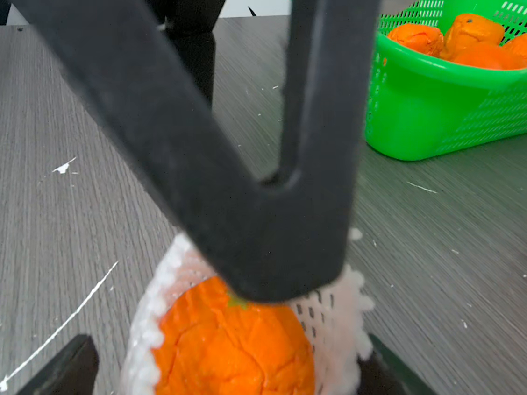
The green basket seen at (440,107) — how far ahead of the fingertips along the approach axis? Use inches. 6.5
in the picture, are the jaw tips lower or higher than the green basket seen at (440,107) lower
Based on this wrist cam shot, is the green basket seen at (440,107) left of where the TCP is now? nope
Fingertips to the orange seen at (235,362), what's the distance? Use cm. 0.5
